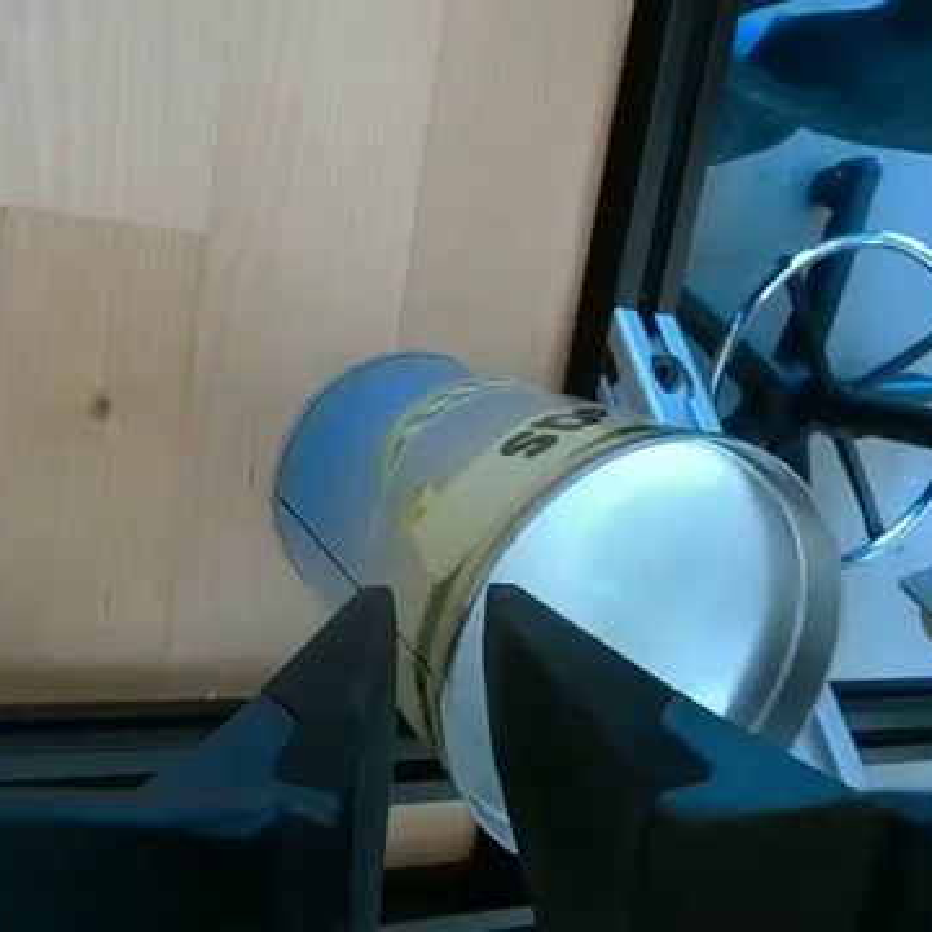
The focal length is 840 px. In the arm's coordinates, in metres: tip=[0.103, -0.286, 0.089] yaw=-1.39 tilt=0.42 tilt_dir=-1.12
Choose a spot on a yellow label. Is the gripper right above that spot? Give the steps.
Yellow label: at (477, 503)
Where the gripper would land: (406, 603)
Error right in the picture ~ 0.013 m
Error up in the picture ~ 0.012 m
Picture right, in the arm's axes = (cos(yaw), sin(yaw)) = (cos(-1.39), sin(-1.39)) = (0.180, -0.984)
Picture up, in the arm's axes = (-sin(yaw), cos(yaw)) = (0.984, 0.180)
Move = error right * picture right + error up * picture up = 0.013 * (0.180, -0.984) + 0.012 * (0.984, 0.180) = (0.014, -0.011) m
Goal = tip + move = (0.103, -0.286) + (0.014, -0.011) = (0.117, -0.297) m
Distance to move = sqrt(0.014**2 + (-0.011)**2) = 0.018 m
Lined up (within 0.02 m)? 0.018 < 0.02, so yes
